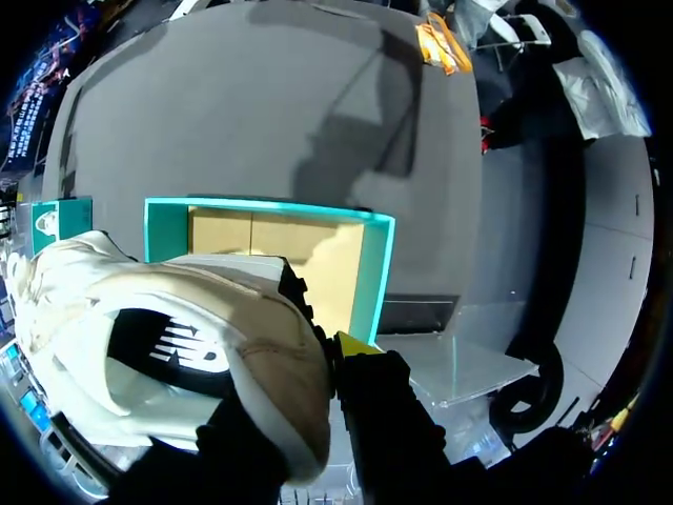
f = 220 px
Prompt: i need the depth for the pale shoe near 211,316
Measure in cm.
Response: 7.8 cm

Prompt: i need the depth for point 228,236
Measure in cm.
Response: 40.6 cm

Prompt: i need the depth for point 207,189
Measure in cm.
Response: 38.9 cm

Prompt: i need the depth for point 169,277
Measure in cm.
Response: 8.6 cm

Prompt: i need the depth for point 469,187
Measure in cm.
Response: 42.4 cm

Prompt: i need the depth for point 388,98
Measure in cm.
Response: 37.7 cm

